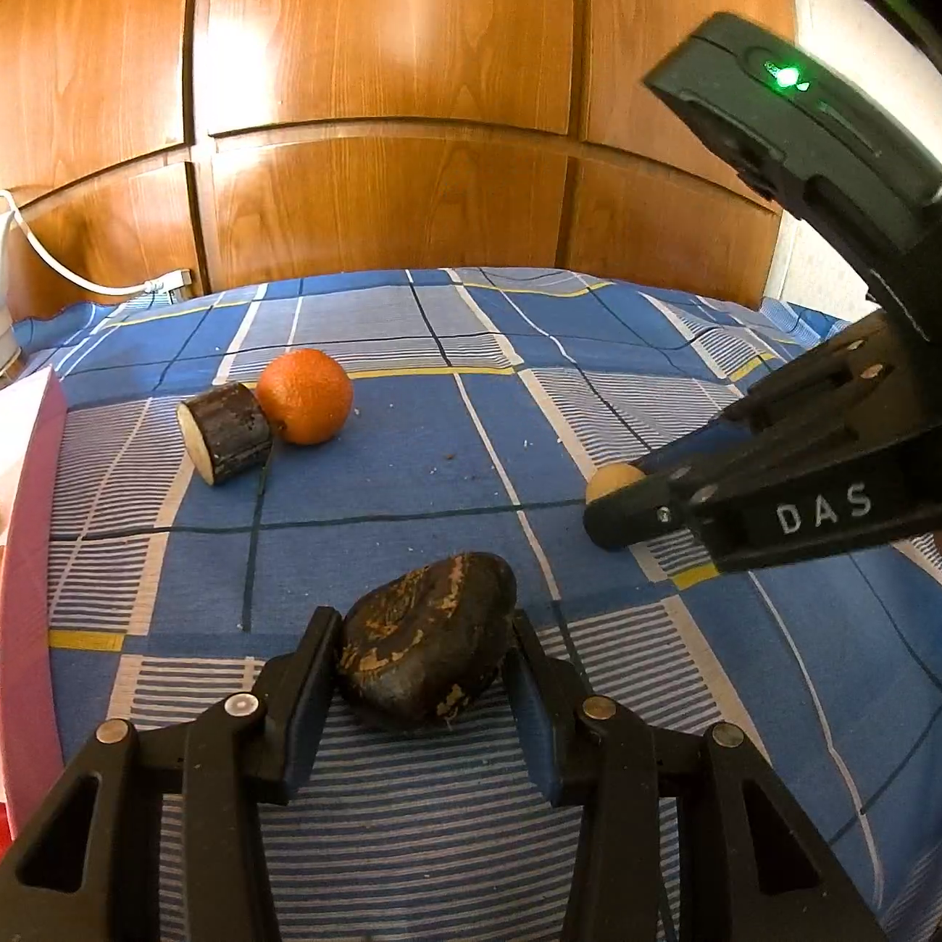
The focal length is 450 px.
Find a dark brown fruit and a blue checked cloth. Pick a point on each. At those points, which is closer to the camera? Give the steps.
Dark brown fruit: pixel (425, 639), depth ≈ 9.0 cm
Blue checked cloth: pixel (498, 387), depth ≈ 23.2 cm
Comparison: 9.0 < 23.2
Closer to the camera: dark brown fruit
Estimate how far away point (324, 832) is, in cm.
8.0
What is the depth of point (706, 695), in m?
0.105
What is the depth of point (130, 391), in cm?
22.4
